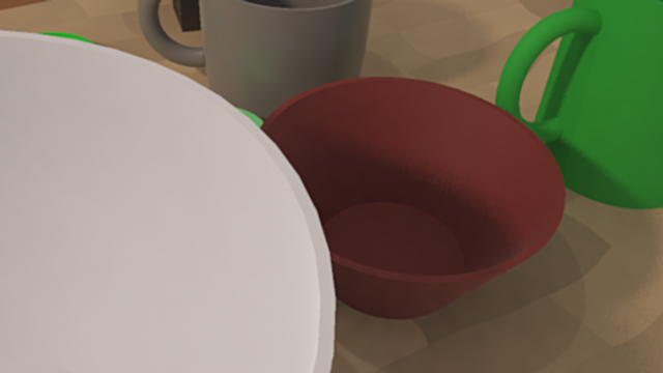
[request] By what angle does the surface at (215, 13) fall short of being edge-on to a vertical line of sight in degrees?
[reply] 0
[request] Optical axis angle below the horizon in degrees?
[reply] 41
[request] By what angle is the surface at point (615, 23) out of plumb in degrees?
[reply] 0
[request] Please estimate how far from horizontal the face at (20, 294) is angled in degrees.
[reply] 48
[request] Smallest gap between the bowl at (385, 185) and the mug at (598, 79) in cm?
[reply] 1.0
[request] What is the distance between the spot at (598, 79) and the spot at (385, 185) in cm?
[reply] 9.7
